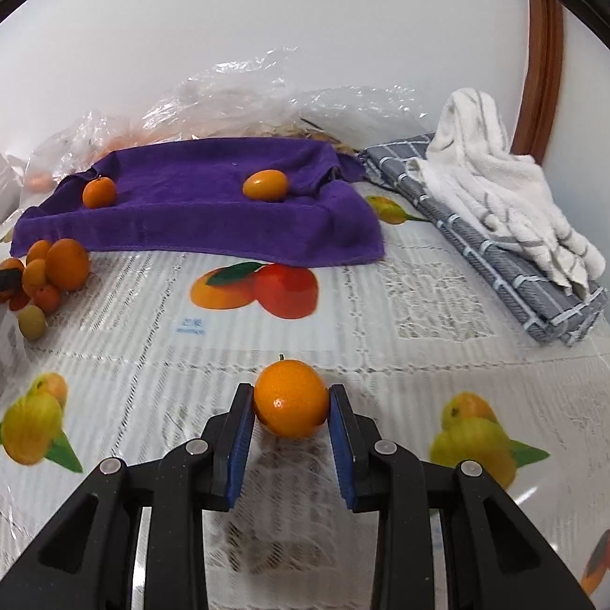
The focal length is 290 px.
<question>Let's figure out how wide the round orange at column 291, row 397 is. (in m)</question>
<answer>Probably around 0.028 m.</answer>
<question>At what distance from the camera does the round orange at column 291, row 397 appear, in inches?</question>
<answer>Depth: 4.0 in.</answer>
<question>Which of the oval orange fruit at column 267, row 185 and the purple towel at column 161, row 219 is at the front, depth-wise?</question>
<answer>The purple towel is the nearer one.</answer>
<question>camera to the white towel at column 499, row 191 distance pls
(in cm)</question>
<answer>Its depth is about 19.6 cm.</answer>
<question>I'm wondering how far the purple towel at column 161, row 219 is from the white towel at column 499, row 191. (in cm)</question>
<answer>approx 29.5 cm</answer>
